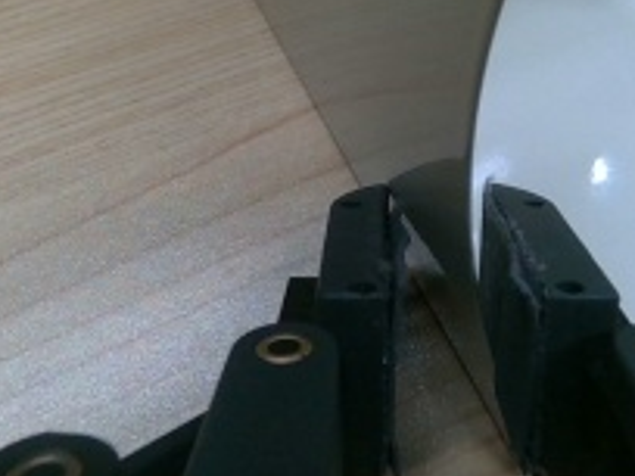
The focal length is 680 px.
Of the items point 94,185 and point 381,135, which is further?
point 94,185

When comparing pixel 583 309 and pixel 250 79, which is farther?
pixel 250 79

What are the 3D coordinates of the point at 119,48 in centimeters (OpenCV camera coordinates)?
(-4.1, -3.9, 14.2)

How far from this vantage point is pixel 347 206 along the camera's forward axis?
0.091 meters

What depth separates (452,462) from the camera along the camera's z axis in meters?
0.101

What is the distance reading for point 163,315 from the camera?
0.113m

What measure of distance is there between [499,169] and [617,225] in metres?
0.022

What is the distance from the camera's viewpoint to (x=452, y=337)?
0.105 metres

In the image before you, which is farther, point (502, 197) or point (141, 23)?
point (141, 23)

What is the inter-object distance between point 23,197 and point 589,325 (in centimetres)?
9.9

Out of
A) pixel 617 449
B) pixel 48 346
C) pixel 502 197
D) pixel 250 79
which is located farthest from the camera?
pixel 250 79

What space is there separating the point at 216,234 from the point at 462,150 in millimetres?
58

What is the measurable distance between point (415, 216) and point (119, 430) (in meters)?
0.055

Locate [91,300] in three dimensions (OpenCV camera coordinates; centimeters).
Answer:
(-3.7, 1.0, 11.5)

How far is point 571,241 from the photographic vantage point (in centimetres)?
7.9

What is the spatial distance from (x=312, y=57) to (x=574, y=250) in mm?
56

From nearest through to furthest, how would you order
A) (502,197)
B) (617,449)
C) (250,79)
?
(617,449) → (502,197) → (250,79)

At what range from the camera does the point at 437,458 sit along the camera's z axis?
102mm

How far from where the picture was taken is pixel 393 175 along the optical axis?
3.71 inches

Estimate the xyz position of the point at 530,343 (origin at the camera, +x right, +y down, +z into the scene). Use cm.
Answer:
(2.3, 1.1, 7.1)

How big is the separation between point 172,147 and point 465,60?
0.075 meters

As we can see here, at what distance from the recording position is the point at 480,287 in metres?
0.085

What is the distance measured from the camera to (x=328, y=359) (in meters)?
0.067
